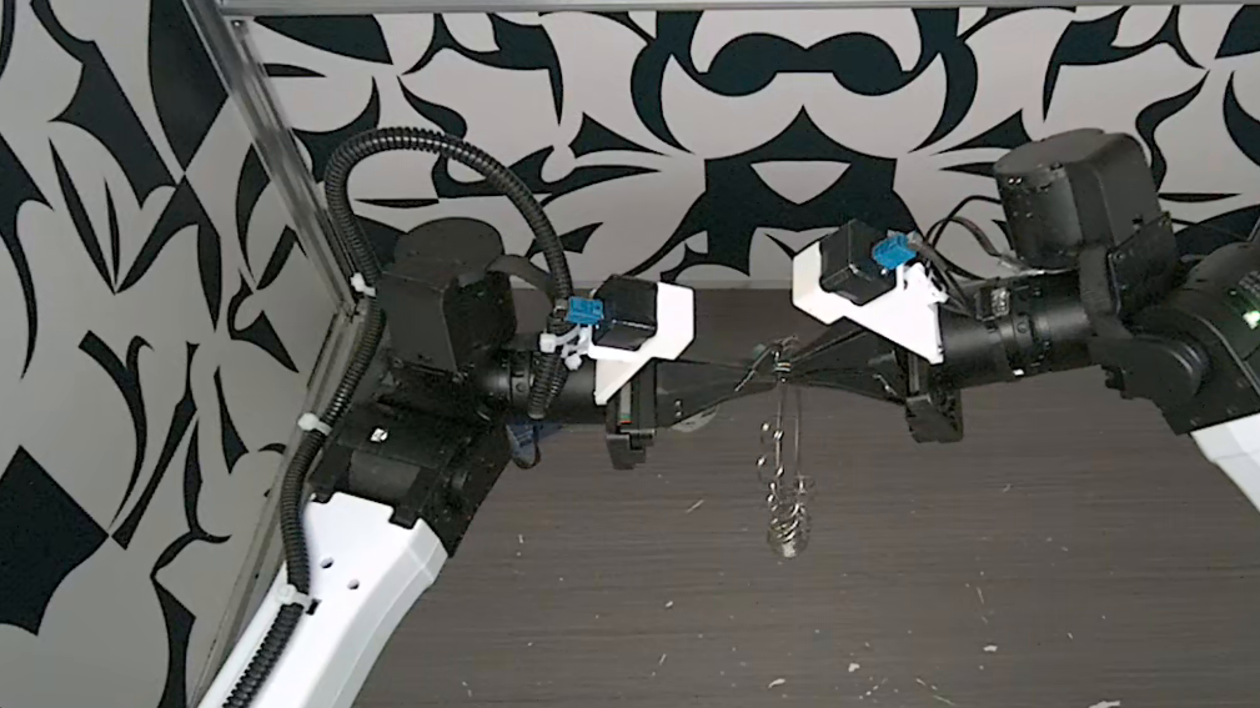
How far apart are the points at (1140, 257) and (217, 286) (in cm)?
92.7
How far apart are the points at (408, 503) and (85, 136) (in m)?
0.57
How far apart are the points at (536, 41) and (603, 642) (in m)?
0.63
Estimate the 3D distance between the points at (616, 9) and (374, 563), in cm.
71.6
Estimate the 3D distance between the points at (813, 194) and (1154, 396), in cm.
78.0
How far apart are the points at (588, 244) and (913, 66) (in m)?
0.46
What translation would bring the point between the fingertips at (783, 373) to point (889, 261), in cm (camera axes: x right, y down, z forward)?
4.8, -5.4, -12.0
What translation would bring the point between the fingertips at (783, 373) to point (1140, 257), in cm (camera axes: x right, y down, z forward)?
17.0, -5.5, -12.4
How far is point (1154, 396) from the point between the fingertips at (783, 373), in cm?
22.2
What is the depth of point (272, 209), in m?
1.12
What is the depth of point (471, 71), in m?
1.03
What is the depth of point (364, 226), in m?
1.19
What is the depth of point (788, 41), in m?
1.01
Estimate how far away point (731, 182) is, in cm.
114.9
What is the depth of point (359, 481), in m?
0.49
